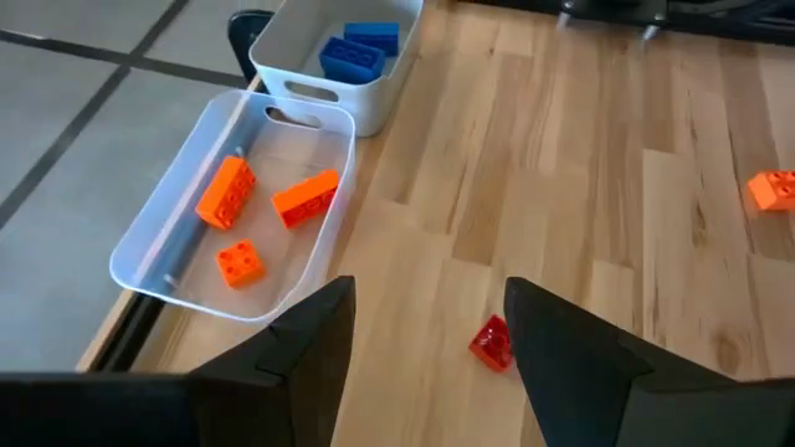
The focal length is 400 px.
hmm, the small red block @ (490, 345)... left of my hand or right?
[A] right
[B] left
[A] right
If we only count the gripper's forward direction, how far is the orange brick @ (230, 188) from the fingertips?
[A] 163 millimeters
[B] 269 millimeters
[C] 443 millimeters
[B] 269 millimeters
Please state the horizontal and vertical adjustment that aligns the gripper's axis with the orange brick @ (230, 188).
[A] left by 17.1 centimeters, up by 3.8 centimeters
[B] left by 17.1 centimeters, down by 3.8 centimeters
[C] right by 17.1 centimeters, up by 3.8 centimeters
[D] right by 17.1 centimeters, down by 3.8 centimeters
[B] left by 17.1 centimeters, down by 3.8 centimeters
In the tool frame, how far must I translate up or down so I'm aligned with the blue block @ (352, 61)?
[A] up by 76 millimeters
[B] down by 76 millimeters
[A] up by 76 millimeters
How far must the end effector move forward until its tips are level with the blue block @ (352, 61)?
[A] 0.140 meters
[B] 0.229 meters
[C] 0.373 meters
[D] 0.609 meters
[C] 0.373 meters
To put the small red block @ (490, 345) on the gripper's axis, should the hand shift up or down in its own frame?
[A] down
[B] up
[A] down
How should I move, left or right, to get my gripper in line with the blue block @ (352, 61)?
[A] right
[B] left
[B] left
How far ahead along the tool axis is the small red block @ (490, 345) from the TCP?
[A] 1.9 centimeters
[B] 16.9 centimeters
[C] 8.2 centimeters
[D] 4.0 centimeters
[B] 16.9 centimeters
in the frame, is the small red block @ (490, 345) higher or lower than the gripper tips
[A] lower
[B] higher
[A] lower
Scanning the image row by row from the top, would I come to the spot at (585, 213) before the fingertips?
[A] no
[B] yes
[B] yes
